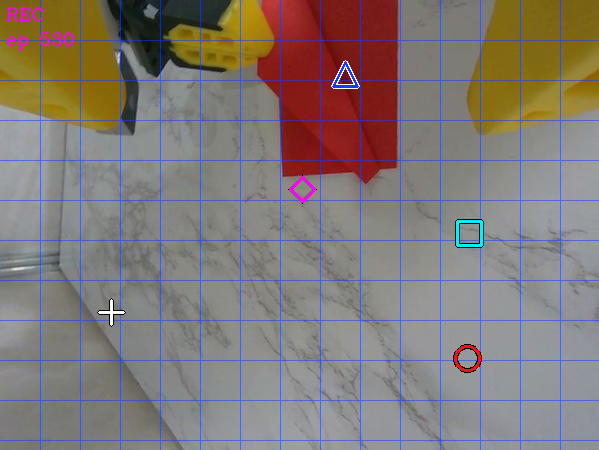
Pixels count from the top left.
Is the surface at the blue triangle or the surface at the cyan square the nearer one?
the surface at the cyan square

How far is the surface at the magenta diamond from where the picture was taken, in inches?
~10.8 inches

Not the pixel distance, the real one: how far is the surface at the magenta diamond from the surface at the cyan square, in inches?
~4.9 inches

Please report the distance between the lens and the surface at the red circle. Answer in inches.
~7.8 inches

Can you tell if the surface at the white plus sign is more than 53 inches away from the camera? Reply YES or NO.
NO

